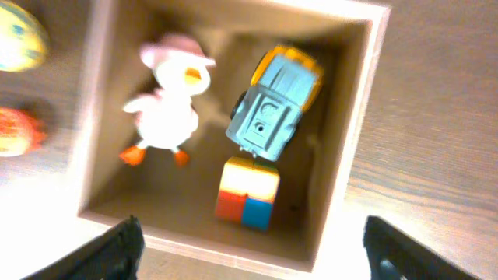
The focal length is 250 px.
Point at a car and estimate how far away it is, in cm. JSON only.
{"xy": [274, 103], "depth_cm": 19.8}
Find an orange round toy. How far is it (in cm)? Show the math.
Location: (21, 137)
Opposite edges: (22, 112), (22, 154)
Span in the image = 154 - 112 = 42 px
Actual span ~ 4.7 cm
Depth = focal length * actual span / span in the image = 250 * 4.7 / 42 = 28.0 cm
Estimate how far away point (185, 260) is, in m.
0.290
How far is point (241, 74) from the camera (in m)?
0.271
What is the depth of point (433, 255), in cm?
6.5
